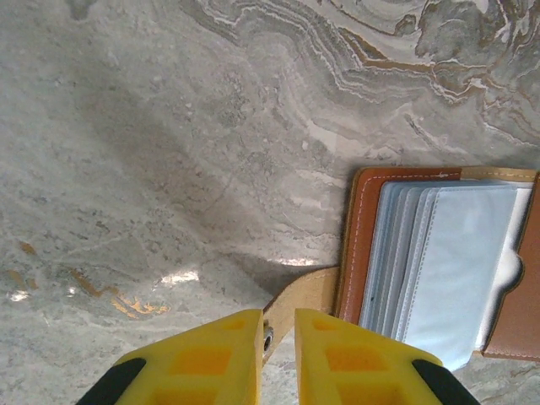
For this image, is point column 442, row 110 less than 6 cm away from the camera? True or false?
False
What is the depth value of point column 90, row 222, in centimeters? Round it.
Around 10 cm
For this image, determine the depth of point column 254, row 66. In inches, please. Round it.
Around 4 in
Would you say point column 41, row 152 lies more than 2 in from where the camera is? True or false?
True
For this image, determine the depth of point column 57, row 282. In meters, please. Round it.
Around 0.10 m
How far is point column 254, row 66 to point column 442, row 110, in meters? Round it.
Around 0.08 m
